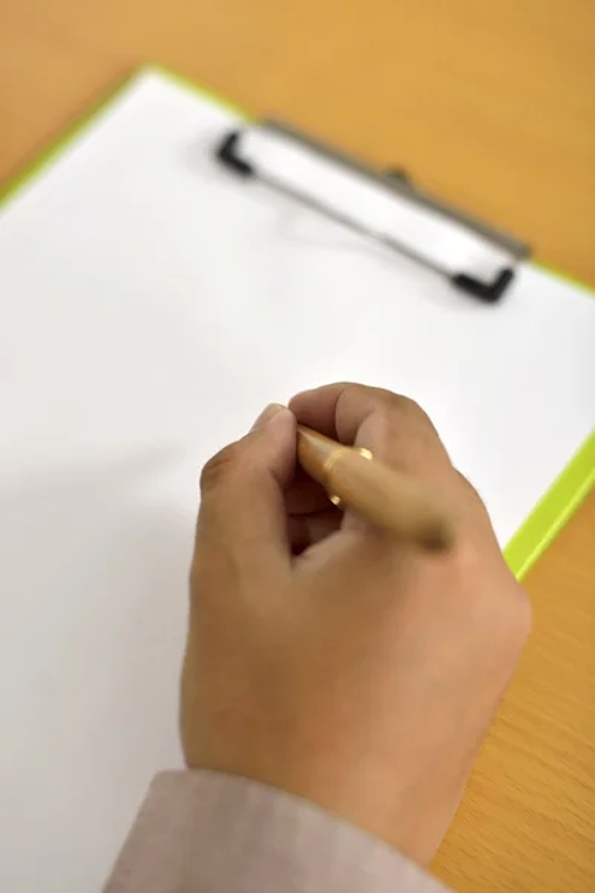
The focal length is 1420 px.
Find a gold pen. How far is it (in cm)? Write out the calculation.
Location: (377, 490)
Edges: (298, 441), (452, 539)
Apparent size = √((452 − 298)² + (539 − 441)²) = 183 px
Physical size ≈ 4.5 cm
Distance = focal length × physical size / apparent size = 1420 × 4.5 / 183 = 34.9 cm
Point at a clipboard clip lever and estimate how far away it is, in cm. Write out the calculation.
Location: (394, 191)
Edges: (228, 134), (513, 271)
Apparent size = √((513 − 228)² + (271 − 134)²) = 316 px
Physical size ≈ 11.7 cm
Distance = focal length × physical size / apparent size = 1420 × 11.7 / 316 = 52.6 cm
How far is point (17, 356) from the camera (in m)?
0.47
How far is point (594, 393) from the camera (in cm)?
48.0
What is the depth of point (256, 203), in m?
0.53
